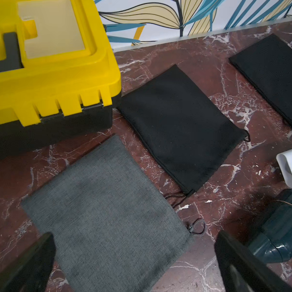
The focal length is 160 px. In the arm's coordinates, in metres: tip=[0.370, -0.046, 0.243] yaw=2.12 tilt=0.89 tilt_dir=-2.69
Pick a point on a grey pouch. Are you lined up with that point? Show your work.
Grey pouch: pixel (104, 209)
Where the gripper would land if lowered straight down: (120, 226)
Offset right in the image ≈ -0.030 m
Offset up in the image ≈ 0.027 m
Image right, in the arm's axes = (cos(yaw), sin(yaw)) = (cos(2.12), sin(2.12)) = (-0.522, 0.853)
Image up, in the arm's axes = (-sin(yaw), cos(yaw)) = (-0.853, -0.522)
Move = offset right × image right + offset up × image up = -0.030 × (-0.522, 0.853) + 0.027 × (-0.853, -0.522) = (-0.007, -0.040) m
Target = tip + move = (0.370, -0.046) + (-0.007, -0.040) = (0.363, -0.086) m
Distance to move = √((-0.007)² + (-0.040)²) = 0.041 m
Lined up (within 0.02 m)? 0.041 ≥ 0.02, so no
